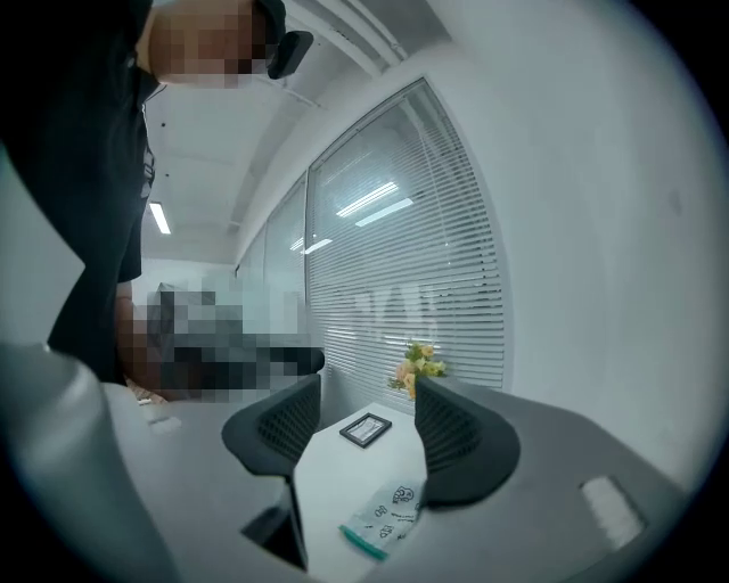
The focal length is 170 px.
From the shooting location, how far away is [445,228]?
22.14 inches

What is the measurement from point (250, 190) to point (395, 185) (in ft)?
10.926

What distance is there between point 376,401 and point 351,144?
5.084 ft

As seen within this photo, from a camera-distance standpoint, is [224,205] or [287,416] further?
[224,205]

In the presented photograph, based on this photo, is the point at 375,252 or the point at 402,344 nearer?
the point at 402,344

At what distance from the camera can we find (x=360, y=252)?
851 millimetres

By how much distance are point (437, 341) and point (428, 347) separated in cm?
5.4

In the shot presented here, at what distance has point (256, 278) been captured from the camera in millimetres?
2210

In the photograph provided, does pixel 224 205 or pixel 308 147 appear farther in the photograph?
pixel 224 205

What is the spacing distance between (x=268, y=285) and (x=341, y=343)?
4.456 feet

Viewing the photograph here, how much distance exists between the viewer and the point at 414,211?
25.55 inches

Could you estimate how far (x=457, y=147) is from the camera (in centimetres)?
51.2

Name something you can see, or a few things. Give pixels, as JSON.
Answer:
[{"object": "pouch", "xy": [388, 511]}]

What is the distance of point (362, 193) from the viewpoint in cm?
85.9

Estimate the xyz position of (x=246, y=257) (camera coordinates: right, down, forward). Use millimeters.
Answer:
(-2184, -636, 2785)

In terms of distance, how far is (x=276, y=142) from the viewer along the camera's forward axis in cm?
191.0

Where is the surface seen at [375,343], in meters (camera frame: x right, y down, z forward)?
(0.047, 0.232, 0.764)

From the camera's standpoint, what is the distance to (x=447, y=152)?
54.3 centimetres
